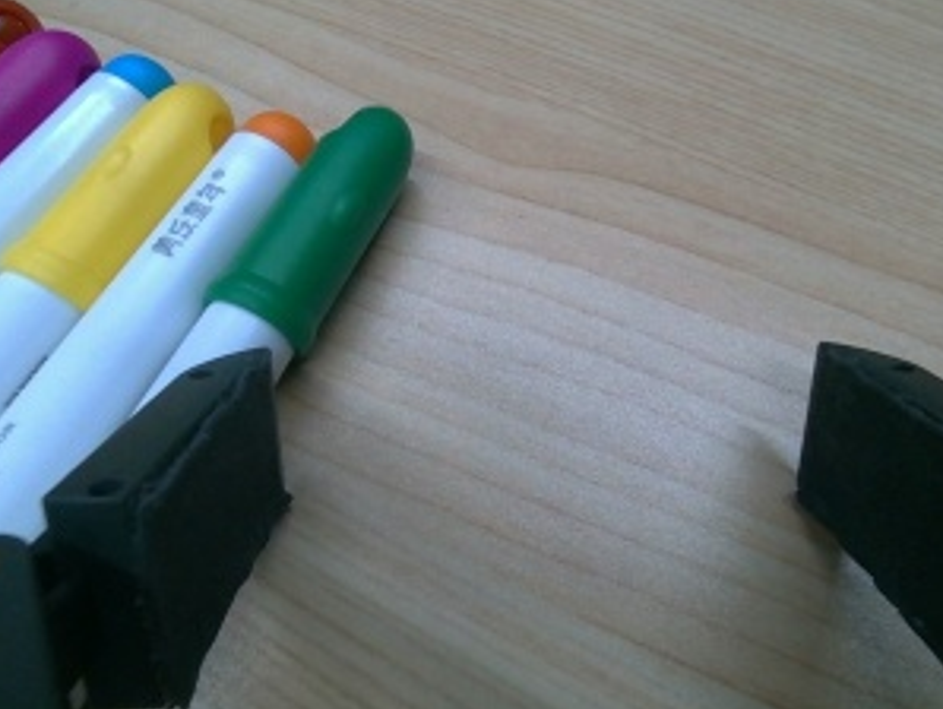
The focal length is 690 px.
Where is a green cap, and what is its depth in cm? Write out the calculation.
Pixel: (295, 264)
Endpoints: (282, 193), (365, 245)
Size in pixels = sqrt((365 - 282)^2 + (245 - 193)^2) = 98 px
True size ≈ 1.5 cm
Depth = focal length * true size / size in pixels = 690 * 1.5 / 98 = 10.6 cm
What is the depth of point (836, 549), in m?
0.099
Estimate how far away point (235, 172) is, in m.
0.112
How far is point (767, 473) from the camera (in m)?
0.104
